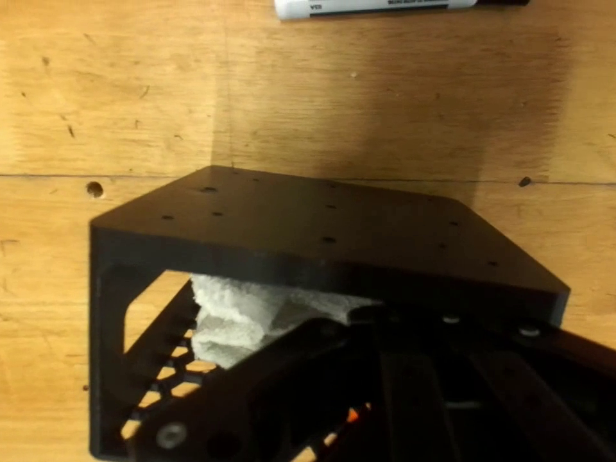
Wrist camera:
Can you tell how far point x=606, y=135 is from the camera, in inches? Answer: 9.5 in.
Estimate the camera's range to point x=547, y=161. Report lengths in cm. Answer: 24.6 cm.
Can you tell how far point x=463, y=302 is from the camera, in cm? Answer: 13.0 cm.
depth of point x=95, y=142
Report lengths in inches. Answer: 10.3 in.
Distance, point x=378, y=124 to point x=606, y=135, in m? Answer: 0.116 m.
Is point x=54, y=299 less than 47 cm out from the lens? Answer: Yes.
